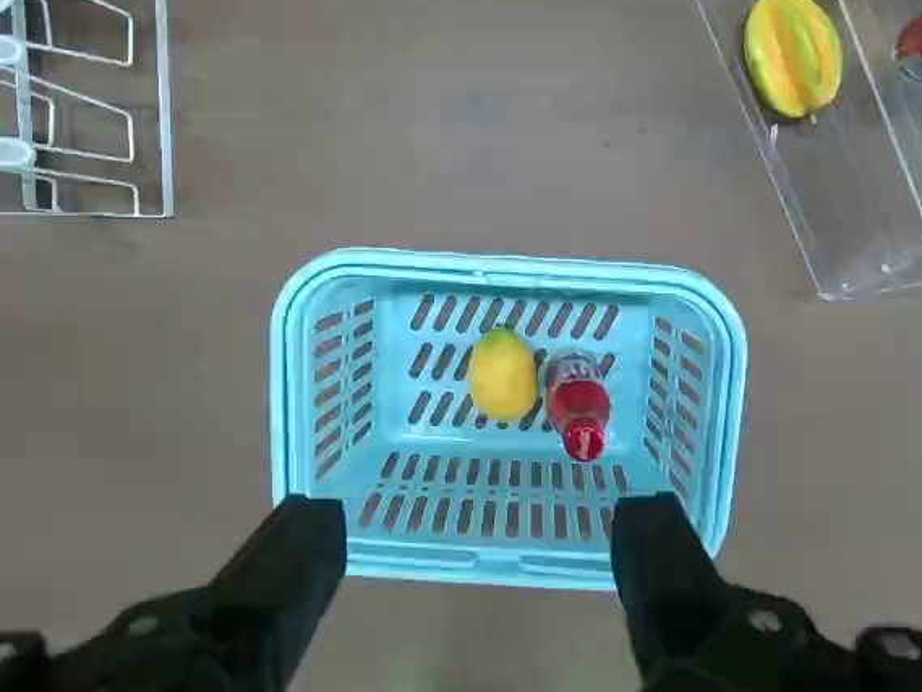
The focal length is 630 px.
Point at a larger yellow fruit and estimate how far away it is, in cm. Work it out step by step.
Pixel: (793, 55)
Edges: (744, 55), (841, 55)
Apparent span = 841 - 744 = 97 px
Real span ~ 7.7 cm
Distance = focal length * real span / apparent span = 630 * 7.7 / 97 = 50.0 cm
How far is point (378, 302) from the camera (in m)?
0.586
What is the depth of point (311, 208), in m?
0.587
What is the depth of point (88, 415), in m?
0.622
